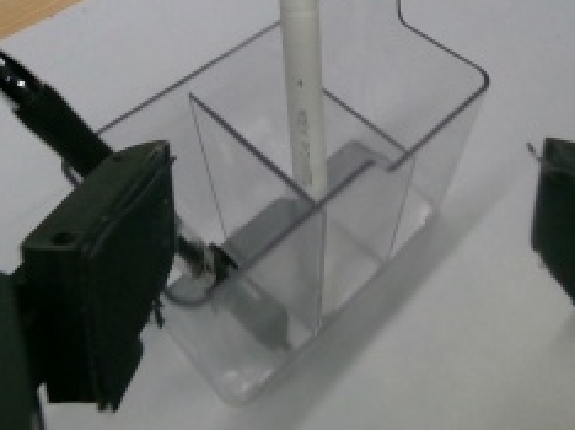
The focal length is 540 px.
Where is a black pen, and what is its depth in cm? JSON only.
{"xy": [43, 121], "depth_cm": 13.0}
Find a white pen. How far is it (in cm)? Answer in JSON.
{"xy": [303, 70], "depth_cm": 17.6}
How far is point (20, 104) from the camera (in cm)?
12.7
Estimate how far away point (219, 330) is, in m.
0.138
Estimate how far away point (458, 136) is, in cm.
19.3
